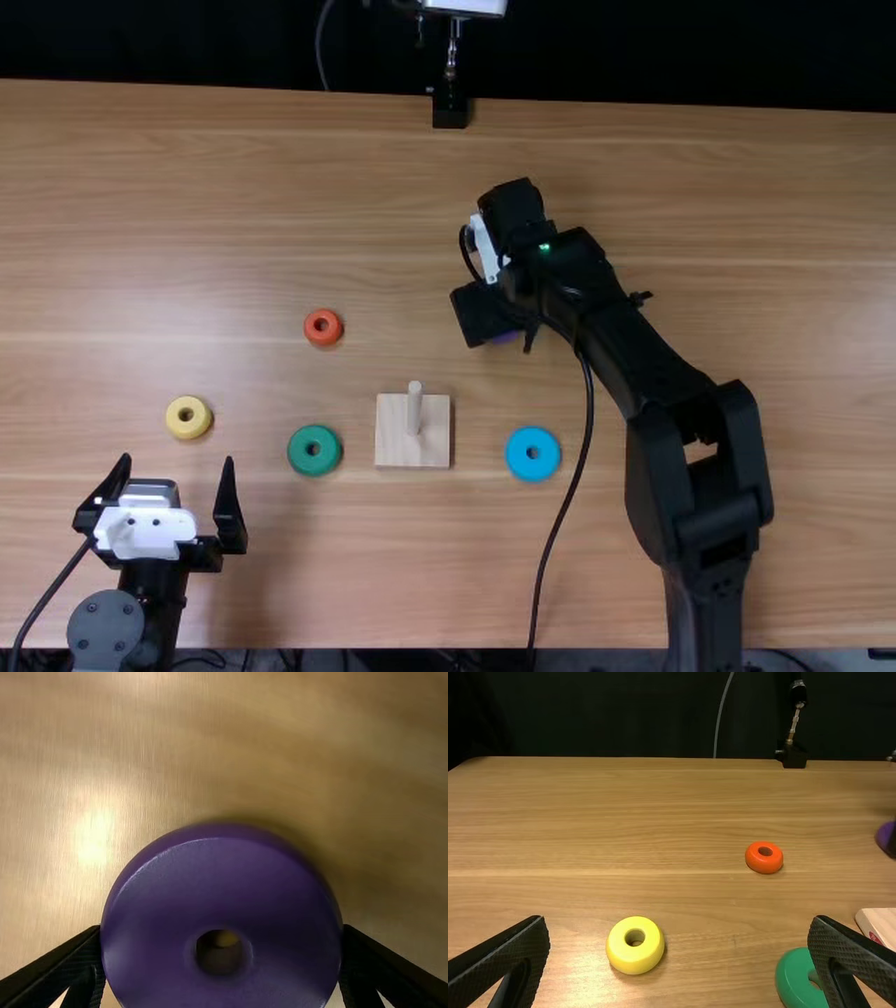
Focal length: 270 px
(1) From where this photo was taken, how far away is point (238,925)? [cm]
Solution: About 7.7 cm
(2) If you stretched a string from point (315,856) straight to point (238,925), how long would it be? [cm]
Solution: About 3.8 cm
(3) Which of point (211,870) and point (315,856) is the camera farther from?
Solution: Point (315,856)
(4) What's farther from the viewpoint: point (398,947) or point (286,907)?
Solution: Point (398,947)
(5) Find the distance between point (45,766) and the camera. [cm]
Solution: About 9.2 cm
